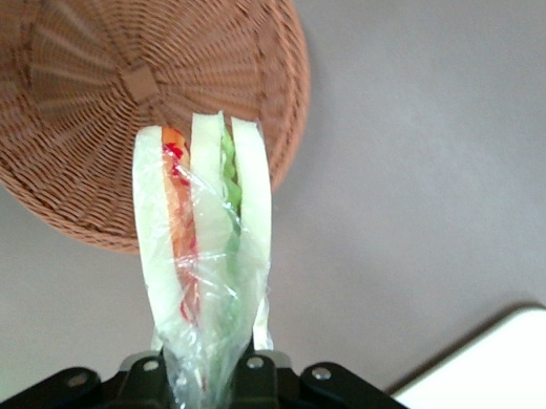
I'm trying to tell which is farther from the camera, the basket at pixel (87, 52) or the sandwich at pixel (205, 253).
Answer: The basket.
I need to know if the spot at pixel (146, 106) is closer than 200 millimeters to the camera. (yes/no)
Answer: No.
For this image, determine the depth of the tray at pixel (518, 379). Report lengths in mm.
Answer: Around 449 millimeters.
Depth check: is the spot at pixel (442, 90) in front of the spot at pixel (221, 297) from the camera's point of view? (yes/no)
Answer: No.
What is the Euclidean distance between the spot at pixel (146, 106) and the tray at pixel (518, 379)? Report lengths in mm.
Answer: Around 482 millimeters.
Is the spot at pixel (244, 185) in excess of 77 millimeters from the lens? (yes/no)
Answer: Yes.
